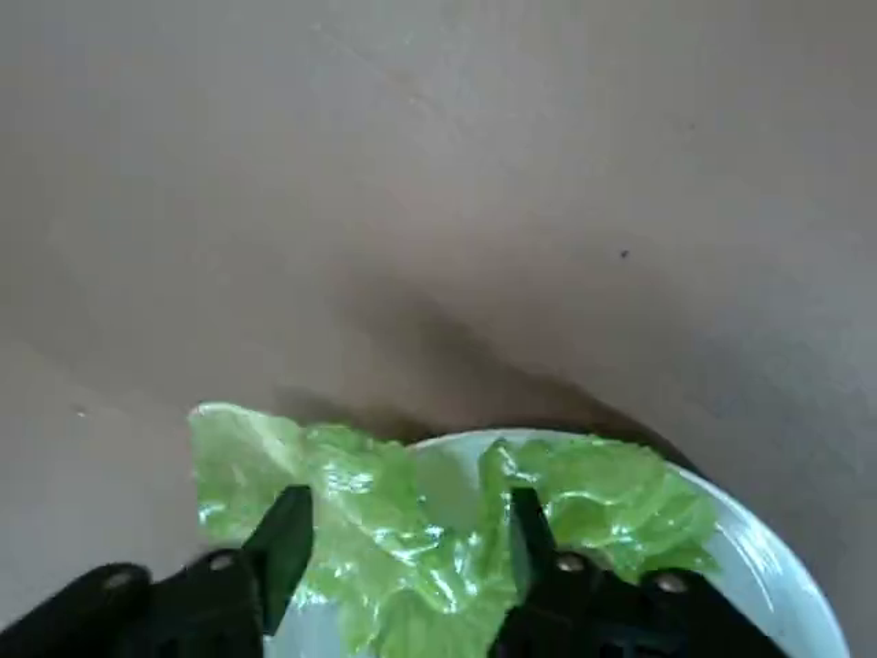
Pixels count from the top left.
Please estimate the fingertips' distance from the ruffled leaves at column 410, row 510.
0.006 metres
